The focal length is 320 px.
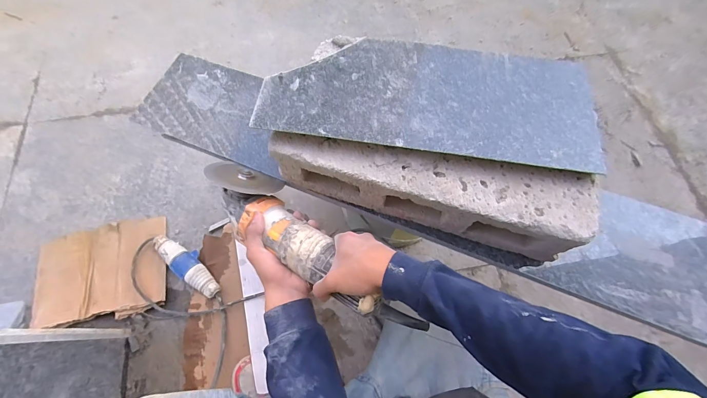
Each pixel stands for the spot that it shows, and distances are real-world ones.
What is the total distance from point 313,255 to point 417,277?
0.14 meters

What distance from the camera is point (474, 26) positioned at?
1114 millimetres

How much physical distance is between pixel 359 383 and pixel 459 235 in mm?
246

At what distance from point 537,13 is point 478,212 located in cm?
116.7

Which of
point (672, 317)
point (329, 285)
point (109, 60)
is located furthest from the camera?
point (109, 60)

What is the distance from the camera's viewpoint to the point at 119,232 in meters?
0.77

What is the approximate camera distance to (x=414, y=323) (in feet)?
1.23

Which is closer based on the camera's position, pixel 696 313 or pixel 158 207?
pixel 696 313

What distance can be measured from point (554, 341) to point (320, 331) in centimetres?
24.5

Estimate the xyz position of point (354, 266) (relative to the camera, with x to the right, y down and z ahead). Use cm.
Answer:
(0.1, 7.3, 34.4)

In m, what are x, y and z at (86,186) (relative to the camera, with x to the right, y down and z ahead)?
(-0.703, -0.033, 0.848)

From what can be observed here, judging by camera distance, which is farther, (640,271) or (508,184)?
(640,271)

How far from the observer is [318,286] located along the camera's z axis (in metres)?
0.36

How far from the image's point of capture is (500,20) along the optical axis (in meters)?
1.13

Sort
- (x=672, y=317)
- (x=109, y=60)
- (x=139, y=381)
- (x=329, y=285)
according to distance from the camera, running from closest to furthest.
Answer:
(x=329, y=285)
(x=672, y=317)
(x=139, y=381)
(x=109, y=60)

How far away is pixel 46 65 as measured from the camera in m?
1.02

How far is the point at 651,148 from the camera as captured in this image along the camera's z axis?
0.95m

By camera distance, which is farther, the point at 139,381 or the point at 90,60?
the point at 90,60

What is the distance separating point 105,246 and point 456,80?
0.84 metres

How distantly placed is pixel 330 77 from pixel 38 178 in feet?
3.03

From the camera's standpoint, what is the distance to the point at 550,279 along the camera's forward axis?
0.43 metres

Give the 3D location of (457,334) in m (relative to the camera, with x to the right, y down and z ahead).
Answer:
(0.099, 0.129, 0.305)

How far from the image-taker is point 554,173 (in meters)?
0.39
